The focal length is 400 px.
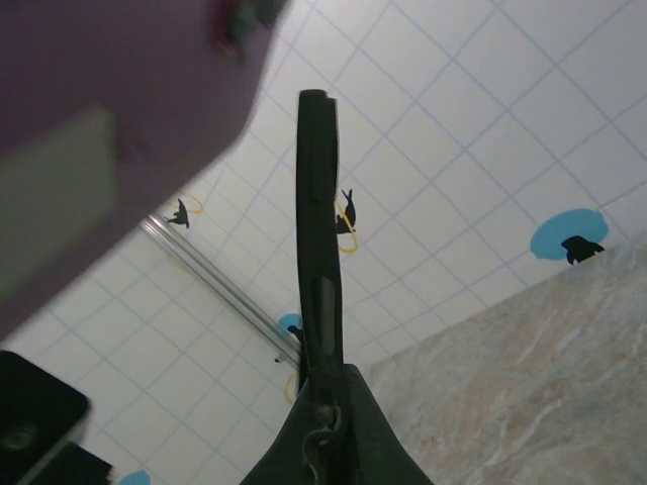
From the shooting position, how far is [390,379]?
2.117ft

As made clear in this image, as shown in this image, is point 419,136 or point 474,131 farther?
point 419,136

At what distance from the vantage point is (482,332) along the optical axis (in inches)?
20.67

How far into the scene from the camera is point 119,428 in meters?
0.630

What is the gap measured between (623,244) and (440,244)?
0.697 ft

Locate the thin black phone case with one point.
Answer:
(315, 223)

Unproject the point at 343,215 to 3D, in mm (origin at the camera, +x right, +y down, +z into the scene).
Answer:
(25, -43, 617)

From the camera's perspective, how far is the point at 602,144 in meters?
0.410

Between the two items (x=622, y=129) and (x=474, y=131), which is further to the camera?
(x=474, y=131)

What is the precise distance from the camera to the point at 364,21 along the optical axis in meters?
0.454

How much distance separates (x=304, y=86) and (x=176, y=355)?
0.530 m

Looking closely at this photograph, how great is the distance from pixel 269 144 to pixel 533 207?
1.245ft

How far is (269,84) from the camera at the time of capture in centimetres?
55.4

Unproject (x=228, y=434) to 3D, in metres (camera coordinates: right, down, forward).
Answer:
(-0.178, 0.348, 0.713)

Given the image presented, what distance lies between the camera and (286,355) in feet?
2.761

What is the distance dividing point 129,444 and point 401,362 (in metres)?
0.458

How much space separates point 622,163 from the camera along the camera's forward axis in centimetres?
41.0

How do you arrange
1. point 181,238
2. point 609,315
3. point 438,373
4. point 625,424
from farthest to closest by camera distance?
point 181,238 → point 438,373 → point 609,315 → point 625,424
